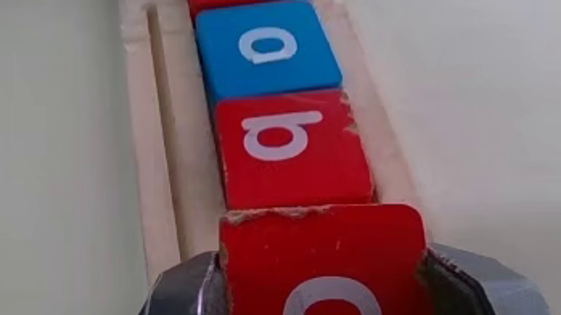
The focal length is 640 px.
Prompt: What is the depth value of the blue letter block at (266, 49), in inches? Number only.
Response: 6.1

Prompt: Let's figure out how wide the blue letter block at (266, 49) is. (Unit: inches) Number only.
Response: 1.3

